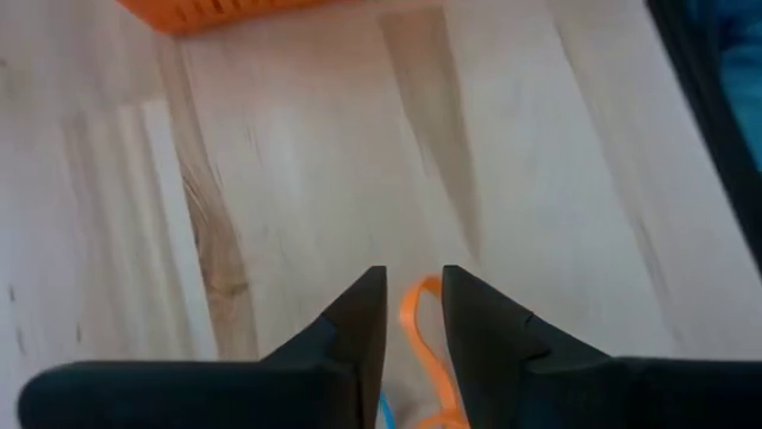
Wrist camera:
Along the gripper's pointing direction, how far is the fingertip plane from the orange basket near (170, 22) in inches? 2.7
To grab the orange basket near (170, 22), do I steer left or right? left
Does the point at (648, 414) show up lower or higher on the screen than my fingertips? lower
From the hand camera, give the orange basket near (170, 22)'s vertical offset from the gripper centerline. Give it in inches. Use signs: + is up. 3.0
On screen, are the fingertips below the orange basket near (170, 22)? yes
